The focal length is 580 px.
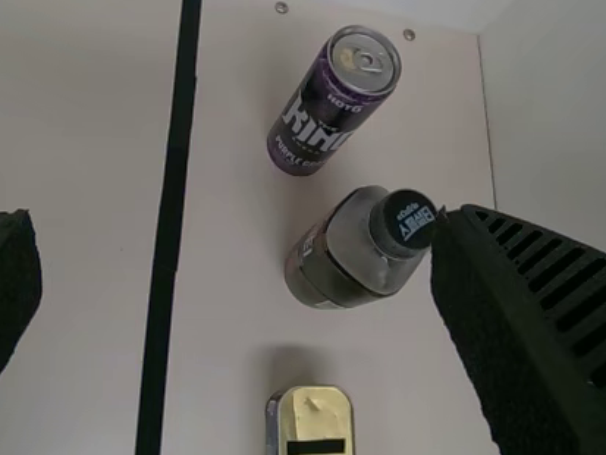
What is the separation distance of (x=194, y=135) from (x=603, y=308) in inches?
17.67

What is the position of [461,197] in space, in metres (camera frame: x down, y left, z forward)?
(-0.030, -0.154, 0.568)

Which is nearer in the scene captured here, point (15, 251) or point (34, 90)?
point (15, 251)

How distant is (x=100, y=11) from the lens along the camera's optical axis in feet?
1.64

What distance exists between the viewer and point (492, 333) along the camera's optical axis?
0.09m

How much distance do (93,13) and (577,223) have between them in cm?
45.5

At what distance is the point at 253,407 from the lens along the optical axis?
17.81 inches

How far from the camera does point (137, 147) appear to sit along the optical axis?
1.563ft

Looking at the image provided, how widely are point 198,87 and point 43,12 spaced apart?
150 millimetres

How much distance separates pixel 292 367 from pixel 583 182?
282 mm

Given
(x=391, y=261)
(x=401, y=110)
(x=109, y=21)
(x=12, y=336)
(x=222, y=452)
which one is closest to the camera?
(x=12, y=336)

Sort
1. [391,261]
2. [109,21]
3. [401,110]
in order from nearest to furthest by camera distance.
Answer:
[391,261] < [109,21] < [401,110]

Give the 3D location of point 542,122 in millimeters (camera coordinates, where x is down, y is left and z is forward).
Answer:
(-97, -219, 532)

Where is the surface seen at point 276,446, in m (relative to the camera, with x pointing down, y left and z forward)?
(0.154, 0.019, 0.416)

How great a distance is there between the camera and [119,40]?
1.633 ft

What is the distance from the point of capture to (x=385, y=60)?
391mm

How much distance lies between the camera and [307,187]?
51.7cm

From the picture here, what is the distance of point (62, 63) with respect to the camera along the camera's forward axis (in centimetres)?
47.5

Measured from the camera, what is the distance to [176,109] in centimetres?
49.7

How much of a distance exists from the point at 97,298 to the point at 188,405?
106 mm

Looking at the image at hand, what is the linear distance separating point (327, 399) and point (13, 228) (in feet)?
1.16

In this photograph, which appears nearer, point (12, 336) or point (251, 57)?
point (12, 336)

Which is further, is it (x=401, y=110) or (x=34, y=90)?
(x=401, y=110)
